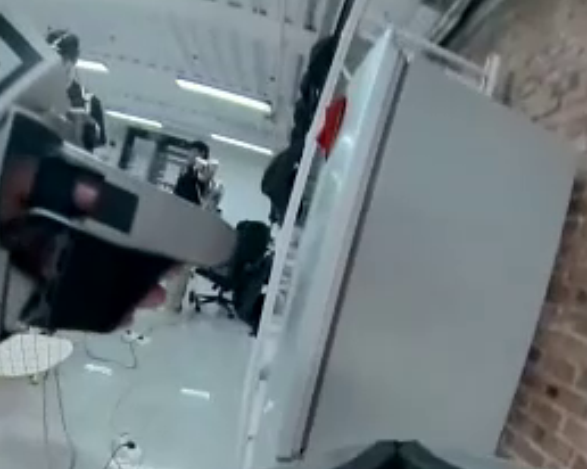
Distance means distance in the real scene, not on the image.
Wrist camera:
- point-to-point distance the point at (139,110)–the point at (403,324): 5280 mm
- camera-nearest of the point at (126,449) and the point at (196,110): The point at (126,449)
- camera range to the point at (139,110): 4892 mm
